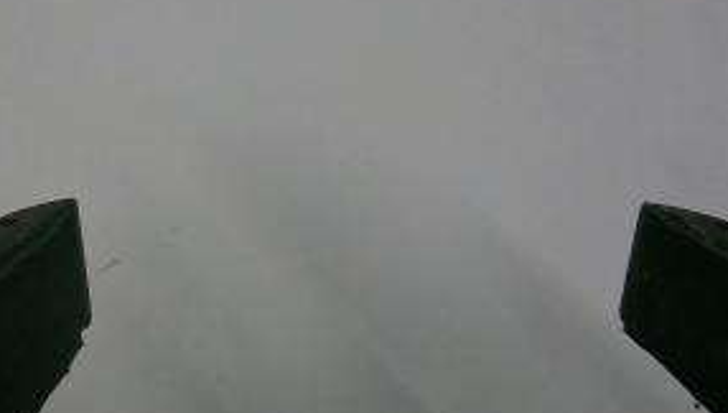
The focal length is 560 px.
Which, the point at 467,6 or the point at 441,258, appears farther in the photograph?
the point at 467,6

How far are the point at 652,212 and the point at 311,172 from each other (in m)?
0.097

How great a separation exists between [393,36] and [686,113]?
4.14 inches

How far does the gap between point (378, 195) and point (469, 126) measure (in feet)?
0.140

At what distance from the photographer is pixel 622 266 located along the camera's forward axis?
0.546ft

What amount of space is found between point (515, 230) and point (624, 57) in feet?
0.308

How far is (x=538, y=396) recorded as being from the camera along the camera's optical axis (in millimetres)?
144

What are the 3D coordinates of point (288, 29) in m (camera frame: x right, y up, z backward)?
(-0.027, 0.064, -0.195)

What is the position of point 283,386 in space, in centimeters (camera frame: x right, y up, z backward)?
(-2.0, -4.3, -13.4)

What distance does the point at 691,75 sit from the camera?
214 mm

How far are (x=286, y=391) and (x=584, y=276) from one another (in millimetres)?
89

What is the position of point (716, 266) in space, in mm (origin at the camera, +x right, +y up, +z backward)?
(47, -8, -79)

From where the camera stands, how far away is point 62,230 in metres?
0.078

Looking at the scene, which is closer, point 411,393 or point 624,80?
point 411,393

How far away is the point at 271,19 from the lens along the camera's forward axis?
196 mm

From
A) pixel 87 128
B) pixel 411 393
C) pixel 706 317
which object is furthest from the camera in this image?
pixel 87 128

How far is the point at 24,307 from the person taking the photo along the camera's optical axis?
0.222 ft

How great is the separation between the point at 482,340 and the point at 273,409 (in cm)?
5.6

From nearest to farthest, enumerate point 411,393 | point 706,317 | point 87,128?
point 706,317
point 411,393
point 87,128

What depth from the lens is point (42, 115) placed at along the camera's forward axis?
0.160 meters

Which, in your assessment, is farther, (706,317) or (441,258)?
(441,258)

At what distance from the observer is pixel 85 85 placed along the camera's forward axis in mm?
169

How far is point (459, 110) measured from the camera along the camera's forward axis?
18.7 centimetres
